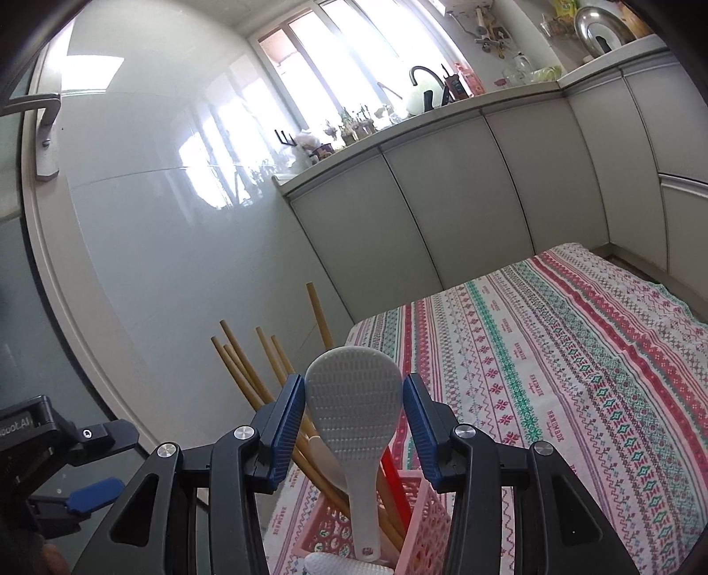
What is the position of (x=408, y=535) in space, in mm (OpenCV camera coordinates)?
(29, 123, 110)

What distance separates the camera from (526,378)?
28.4 centimetres

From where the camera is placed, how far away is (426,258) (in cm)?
98.6

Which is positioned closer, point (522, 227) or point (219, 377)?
point (219, 377)

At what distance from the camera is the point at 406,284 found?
1051 millimetres

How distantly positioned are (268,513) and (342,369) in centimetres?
36.2

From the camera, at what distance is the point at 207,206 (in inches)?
23.05

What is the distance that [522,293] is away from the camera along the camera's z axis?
43.4cm

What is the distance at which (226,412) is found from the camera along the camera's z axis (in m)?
0.471

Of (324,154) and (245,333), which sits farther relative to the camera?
(324,154)

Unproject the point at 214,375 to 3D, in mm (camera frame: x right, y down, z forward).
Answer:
(-281, 129, 481)

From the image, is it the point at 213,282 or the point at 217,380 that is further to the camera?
the point at 213,282

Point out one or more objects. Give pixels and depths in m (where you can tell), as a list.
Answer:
- bright window (336, 58)
- table run grey cabinets (442, 212): 0.895 m
- red utensil (392, 473): 0.140 m
- basket stand wooden chopsticks (248, 376): 0.163 m
- faucet (413, 76)
- pink basket (424, 531)

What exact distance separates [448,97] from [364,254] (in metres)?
0.728

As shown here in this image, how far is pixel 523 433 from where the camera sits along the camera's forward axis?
0.720 feet

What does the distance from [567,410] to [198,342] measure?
23.40 inches

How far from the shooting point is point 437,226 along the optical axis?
3.027 feet

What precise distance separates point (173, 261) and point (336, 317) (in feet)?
2.214
